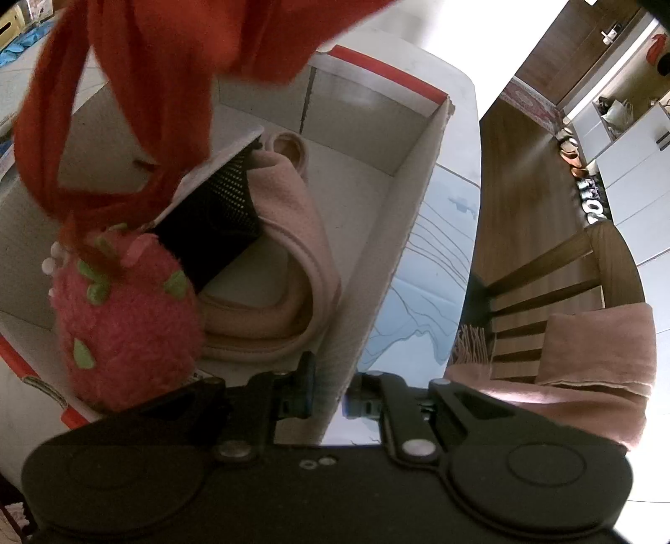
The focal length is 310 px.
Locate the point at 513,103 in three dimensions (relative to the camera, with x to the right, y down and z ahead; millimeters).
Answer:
(1376, -1383, 1746)

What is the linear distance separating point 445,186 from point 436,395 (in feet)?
0.878

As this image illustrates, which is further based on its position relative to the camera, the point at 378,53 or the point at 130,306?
the point at 378,53

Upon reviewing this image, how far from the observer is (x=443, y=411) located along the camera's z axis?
7.6 cm

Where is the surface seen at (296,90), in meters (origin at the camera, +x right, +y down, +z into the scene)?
(-0.029, -0.168, 0.227)

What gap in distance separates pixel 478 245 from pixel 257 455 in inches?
51.79

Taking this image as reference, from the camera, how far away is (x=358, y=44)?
1.183 ft

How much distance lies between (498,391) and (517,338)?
0.197m

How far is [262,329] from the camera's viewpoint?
0.614 feet

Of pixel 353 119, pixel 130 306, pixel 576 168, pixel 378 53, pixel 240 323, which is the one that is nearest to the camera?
pixel 130 306

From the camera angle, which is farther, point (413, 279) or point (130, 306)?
point (413, 279)

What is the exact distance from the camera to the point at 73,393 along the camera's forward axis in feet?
0.315

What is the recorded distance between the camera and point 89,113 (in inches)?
5.26

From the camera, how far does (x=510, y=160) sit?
4.860 feet

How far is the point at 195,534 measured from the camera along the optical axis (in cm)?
3.2

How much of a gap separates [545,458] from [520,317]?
641 mm

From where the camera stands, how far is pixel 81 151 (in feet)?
0.473
